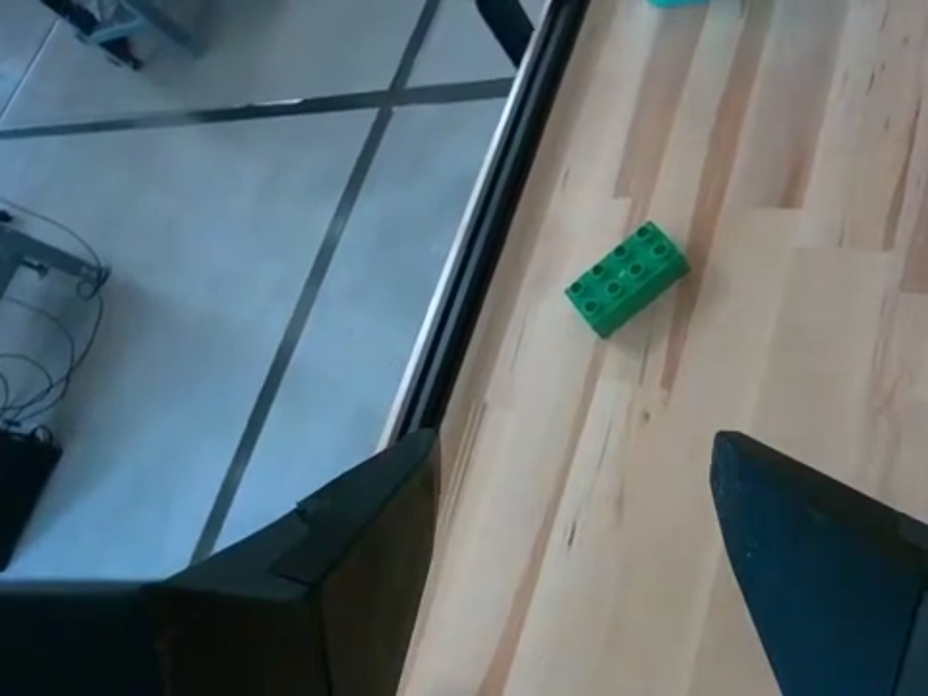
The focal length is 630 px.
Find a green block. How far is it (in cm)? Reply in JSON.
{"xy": [623, 283], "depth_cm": 35.2}
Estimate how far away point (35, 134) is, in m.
3.890
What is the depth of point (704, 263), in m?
0.355
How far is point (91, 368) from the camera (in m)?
2.523
